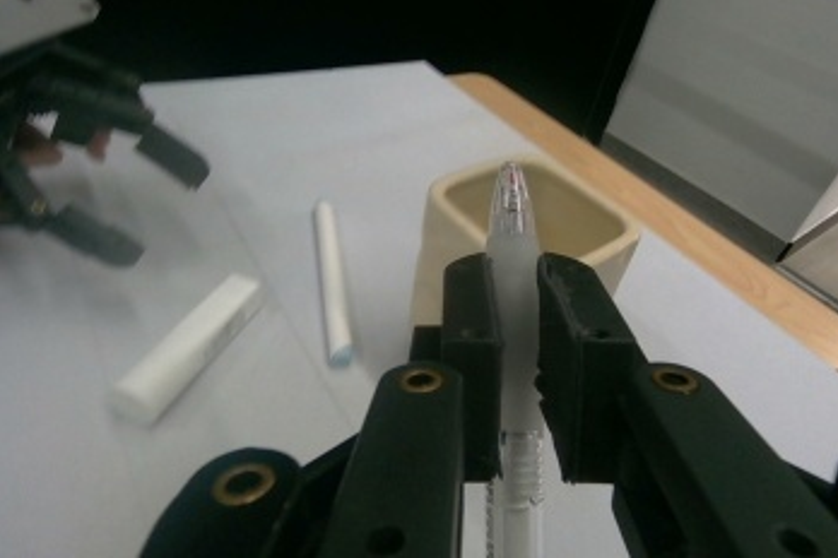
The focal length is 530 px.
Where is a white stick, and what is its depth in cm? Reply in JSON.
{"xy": [148, 388], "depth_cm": 23.3}
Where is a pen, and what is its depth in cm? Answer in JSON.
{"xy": [521, 287], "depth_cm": 10.0}
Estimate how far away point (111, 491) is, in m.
0.217
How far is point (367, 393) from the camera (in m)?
0.275
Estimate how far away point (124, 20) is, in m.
0.747
